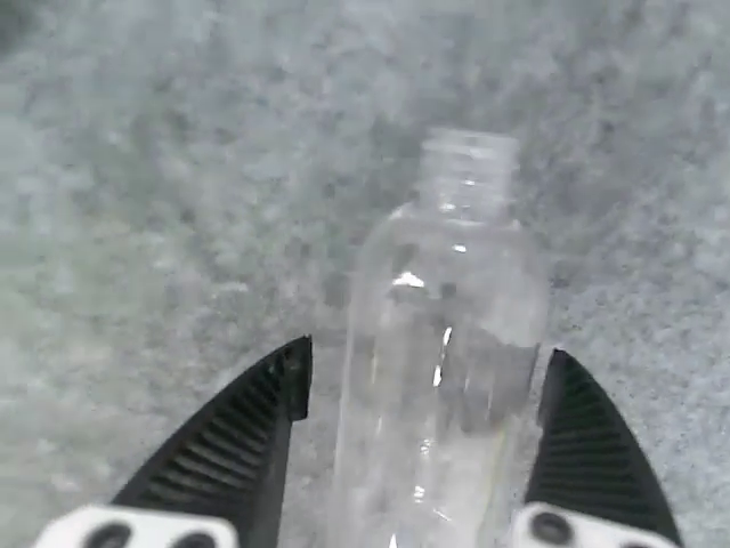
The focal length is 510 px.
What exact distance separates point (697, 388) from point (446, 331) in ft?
0.264

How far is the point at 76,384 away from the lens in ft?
0.451

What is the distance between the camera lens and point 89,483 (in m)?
0.148

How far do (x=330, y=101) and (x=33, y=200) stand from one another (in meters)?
0.074

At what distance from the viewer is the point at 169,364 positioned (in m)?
0.137

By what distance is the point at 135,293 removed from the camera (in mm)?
130

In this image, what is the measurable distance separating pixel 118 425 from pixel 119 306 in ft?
0.117

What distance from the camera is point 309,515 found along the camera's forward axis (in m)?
0.156

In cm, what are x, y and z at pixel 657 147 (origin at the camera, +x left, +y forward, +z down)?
(-7.0, 12.7, -3.1)

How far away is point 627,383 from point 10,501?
0.182 meters

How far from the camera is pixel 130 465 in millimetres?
147

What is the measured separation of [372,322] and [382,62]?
62 millimetres

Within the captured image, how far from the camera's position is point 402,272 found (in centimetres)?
12.6

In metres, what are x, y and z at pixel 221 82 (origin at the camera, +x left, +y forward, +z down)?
(0.034, 0.116, -0.043)

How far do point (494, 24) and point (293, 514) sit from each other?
0.472ft

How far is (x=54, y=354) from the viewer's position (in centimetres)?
13.4

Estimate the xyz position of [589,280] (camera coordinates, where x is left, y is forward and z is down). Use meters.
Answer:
(-0.057, 0.137, 0.001)

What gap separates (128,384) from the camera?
0.454 ft
